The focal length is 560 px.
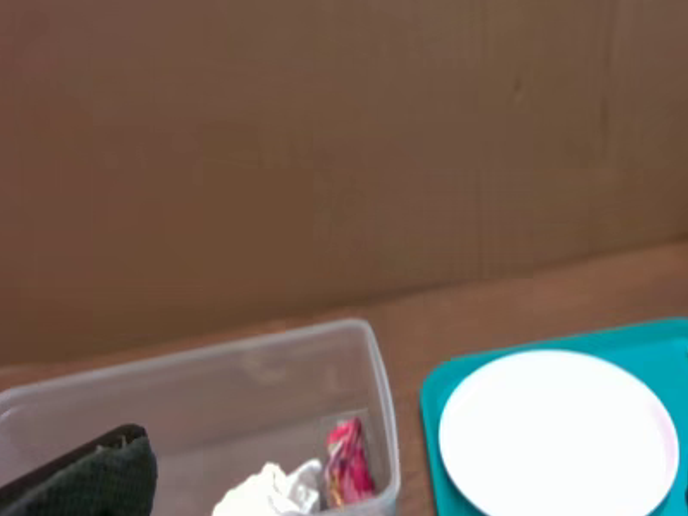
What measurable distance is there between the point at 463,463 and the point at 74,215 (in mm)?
455

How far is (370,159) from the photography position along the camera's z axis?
582mm

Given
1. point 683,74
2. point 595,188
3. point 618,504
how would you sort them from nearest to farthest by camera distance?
point 618,504 → point 683,74 → point 595,188

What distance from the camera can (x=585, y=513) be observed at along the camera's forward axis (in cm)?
38.1

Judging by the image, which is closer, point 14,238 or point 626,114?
point 626,114

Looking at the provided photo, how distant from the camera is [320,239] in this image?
0.632 meters

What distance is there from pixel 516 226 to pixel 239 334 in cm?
34.7

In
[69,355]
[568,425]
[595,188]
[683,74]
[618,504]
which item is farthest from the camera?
[69,355]

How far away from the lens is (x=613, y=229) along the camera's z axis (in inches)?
25.15

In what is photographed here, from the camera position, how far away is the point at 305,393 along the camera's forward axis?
0.508 meters

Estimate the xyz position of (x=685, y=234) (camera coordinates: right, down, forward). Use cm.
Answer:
(42.9, -2.9, 64.9)

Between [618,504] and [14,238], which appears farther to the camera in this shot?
[14,238]

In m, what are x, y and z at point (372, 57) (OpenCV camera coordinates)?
(0.028, -0.189, 0.529)

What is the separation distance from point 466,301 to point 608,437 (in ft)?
0.779

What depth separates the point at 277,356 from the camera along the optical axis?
0.486 m

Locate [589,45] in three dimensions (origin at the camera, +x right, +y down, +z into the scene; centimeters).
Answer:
(24.3, -21.2, 52.6)

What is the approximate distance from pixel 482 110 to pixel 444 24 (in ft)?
0.307

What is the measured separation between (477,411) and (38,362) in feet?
1.736

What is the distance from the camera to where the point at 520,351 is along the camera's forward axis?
525 mm

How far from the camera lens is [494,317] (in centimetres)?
60.0

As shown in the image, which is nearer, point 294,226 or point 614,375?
point 614,375

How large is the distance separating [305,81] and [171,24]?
0.402 feet

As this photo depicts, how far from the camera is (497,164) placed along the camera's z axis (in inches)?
23.19
